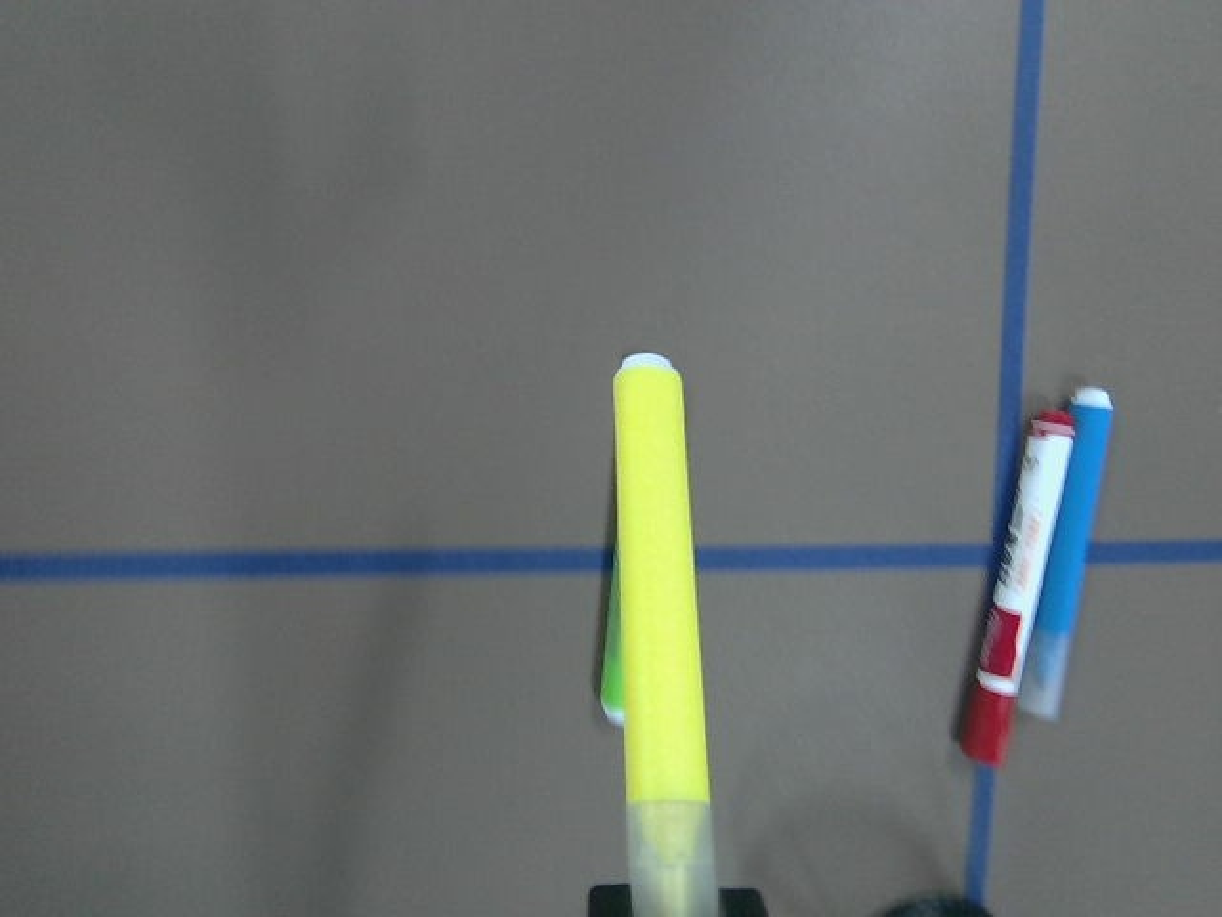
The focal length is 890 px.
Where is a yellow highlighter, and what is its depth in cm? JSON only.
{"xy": [673, 874], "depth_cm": 13.9}
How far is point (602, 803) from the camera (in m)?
0.387
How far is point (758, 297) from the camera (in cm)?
36.0
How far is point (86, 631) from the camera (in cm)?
35.1
